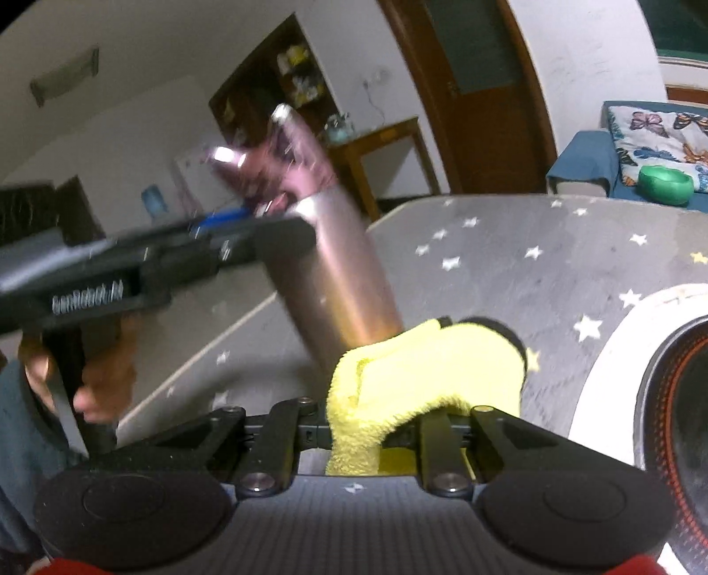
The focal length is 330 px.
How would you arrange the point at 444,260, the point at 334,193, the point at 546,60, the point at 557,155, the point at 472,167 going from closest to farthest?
the point at 334,193
the point at 444,260
the point at 546,60
the point at 557,155
the point at 472,167

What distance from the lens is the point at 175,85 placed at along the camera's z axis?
10.311 ft

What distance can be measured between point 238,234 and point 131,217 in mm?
4321

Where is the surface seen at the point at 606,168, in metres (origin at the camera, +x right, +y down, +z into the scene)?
(0.919, -0.506, 0.852)

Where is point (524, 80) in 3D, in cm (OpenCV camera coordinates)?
(107.2, -142.8, 149.2)

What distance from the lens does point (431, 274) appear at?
0.366 metres

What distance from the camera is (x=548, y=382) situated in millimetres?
190

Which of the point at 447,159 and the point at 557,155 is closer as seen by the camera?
the point at 557,155

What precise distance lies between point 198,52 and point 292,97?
1.827 m

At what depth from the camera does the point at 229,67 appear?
283.2 centimetres

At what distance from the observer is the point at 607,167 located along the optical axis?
85.9 cm

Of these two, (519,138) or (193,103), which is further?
(193,103)

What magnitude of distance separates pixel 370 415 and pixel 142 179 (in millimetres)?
4450

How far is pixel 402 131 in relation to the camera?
1.931 m

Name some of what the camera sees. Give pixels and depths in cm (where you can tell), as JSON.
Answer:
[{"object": "folded yellow cloth", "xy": [416, 376]}, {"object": "bottle", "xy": [336, 274], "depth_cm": 14.9}]

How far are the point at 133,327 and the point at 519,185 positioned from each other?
2443 millimetres

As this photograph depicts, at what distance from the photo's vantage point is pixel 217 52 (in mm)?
2764

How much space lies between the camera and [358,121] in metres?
2.367
